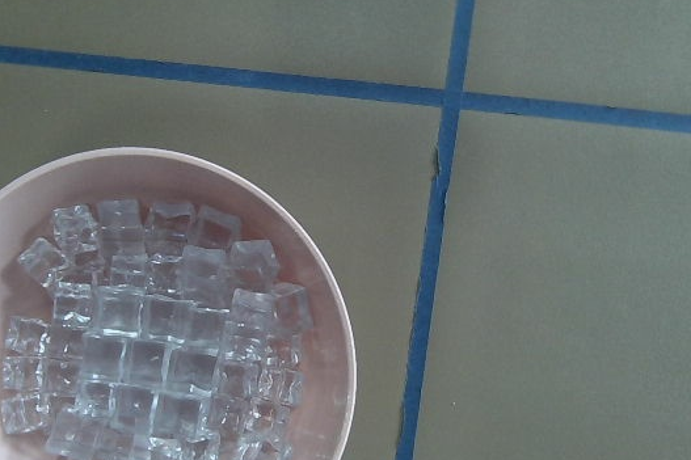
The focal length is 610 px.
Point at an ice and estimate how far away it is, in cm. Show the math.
Location: (214, 230)
Endpoints: (195, 223), (238, 239)
Apparent span = sqrt((238 - 195)^2 + (239 - 223)^2) = 46 px
Actual span: about 2.5 cm
Distance from the camera = focal length * actual span / apparent span = 610 * 2.5 / 46 = 33.2 cm
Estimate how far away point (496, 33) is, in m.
0.350
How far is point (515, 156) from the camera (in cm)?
35.3
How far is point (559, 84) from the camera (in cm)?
35.0
